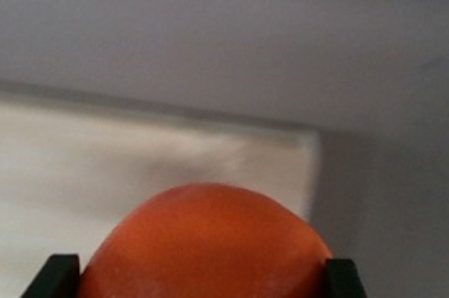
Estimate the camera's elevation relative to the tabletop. about 0.207 m
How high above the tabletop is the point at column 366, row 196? about 0.000 m
